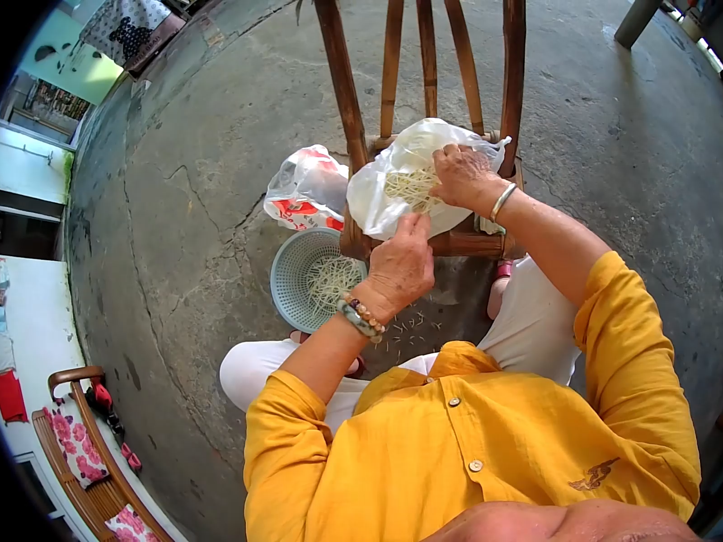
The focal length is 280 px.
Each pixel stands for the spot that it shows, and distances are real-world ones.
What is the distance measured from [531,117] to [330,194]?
0.693 m

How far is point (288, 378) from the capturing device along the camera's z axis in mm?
289

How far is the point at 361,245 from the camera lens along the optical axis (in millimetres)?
526

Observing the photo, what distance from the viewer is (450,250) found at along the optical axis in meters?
0.498

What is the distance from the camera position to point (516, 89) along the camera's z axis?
328mm

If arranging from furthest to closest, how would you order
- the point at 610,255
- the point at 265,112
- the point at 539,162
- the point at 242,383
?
the point at 265,112
the point at 539,162
the point at 242,383
the point at 610,255

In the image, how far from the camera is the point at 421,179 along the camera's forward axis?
451mm

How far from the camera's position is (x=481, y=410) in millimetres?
232

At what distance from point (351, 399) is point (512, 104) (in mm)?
582

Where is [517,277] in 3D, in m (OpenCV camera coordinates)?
(0.236, 0.011, 0.376)

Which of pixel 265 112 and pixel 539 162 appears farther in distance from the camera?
pixel 265 112

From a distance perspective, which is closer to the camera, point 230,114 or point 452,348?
point 452,348

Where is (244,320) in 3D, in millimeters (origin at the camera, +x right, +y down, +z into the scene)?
(-407, 168, 892)

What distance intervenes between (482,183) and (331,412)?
0.452 metres

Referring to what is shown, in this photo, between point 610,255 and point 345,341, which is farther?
point 345,341

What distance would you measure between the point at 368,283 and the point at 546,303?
239 millimetres

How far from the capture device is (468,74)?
14.57 inches

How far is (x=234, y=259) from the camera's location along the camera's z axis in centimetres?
92.3

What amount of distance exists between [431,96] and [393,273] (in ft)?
1.138

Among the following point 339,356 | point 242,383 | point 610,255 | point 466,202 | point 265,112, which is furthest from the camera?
point 265,112

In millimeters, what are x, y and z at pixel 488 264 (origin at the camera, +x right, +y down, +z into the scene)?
(352, -17, 719)

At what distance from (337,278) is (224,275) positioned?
1.491 ft

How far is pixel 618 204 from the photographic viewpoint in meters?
0.590
